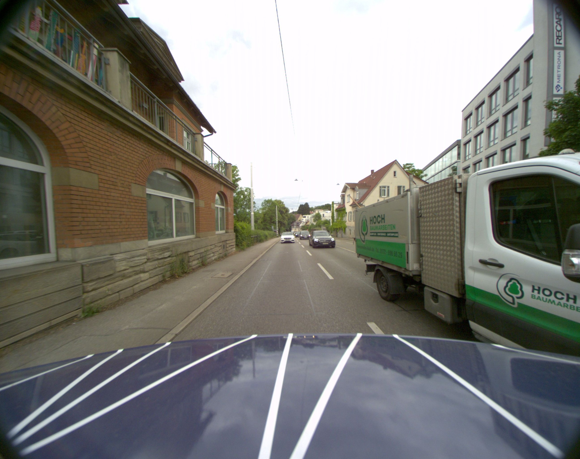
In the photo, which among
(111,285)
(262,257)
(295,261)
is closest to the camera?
(111,285)

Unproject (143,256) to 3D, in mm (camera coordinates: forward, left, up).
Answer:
(5195, 3778, -625)

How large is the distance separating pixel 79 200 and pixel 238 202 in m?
57.0

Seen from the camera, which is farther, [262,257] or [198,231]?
[262,257]

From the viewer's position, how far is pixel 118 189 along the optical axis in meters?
4.51

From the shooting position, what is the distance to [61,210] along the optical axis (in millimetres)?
3430

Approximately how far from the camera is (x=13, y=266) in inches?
123

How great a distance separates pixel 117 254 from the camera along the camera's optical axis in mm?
4483

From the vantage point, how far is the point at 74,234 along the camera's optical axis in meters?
3.60

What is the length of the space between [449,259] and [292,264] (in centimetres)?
818

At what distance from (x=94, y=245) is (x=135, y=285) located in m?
1.39

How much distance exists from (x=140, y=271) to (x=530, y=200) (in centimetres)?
718

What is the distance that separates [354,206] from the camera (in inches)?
1451

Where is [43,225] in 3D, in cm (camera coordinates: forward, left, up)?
(341, 415, 10)

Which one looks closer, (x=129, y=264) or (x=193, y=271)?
(x=129, y=264)

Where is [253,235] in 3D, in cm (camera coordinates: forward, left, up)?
(2160, 397, -35)

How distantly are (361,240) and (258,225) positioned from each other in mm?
66757

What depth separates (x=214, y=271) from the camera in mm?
8076

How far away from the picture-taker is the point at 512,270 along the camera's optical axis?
179 cm

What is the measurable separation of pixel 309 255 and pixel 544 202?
11524 millimetres

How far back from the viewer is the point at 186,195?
828 centimetres

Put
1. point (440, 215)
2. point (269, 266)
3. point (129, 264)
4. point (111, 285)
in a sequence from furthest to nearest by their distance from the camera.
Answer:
point (269, 266)
point (129, 264)
point (111, 285)
point (440, 215)

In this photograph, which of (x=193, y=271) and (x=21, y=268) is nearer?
(x=21, y=268)
